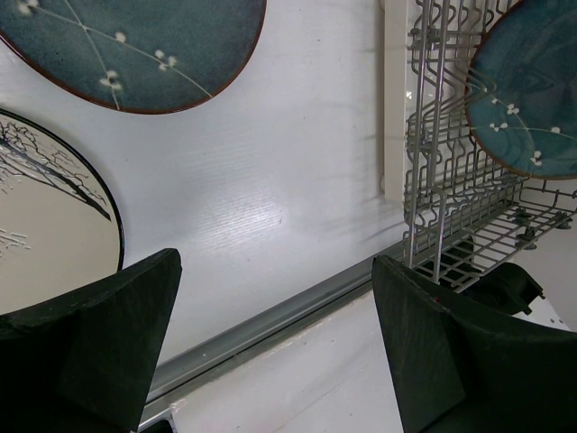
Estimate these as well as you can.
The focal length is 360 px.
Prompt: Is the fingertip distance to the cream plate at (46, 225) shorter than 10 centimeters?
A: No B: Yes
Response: A

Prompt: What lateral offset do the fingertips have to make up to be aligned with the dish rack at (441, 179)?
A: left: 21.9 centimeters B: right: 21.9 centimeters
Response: B

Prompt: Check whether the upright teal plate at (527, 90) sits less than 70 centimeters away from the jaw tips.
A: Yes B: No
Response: A

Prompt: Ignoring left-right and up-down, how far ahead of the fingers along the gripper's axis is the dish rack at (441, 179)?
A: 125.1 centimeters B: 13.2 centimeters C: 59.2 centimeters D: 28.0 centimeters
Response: D

